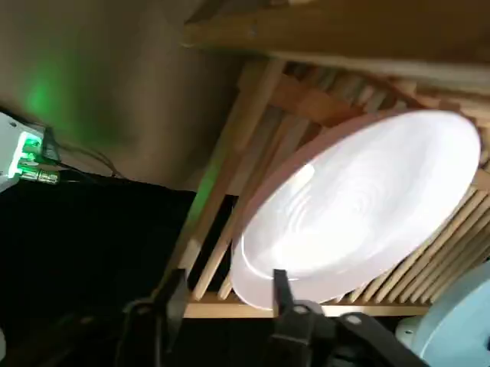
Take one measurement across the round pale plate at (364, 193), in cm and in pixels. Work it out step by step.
Physical span ≈ 17.4 cm
Opposite edges: (232, 283), (471, 124)
Span in the image = √((471 − 232)² + (283 − 124)²) = 287 px
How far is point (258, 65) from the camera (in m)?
0.156
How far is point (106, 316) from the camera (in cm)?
11.1
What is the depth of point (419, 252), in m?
0.358
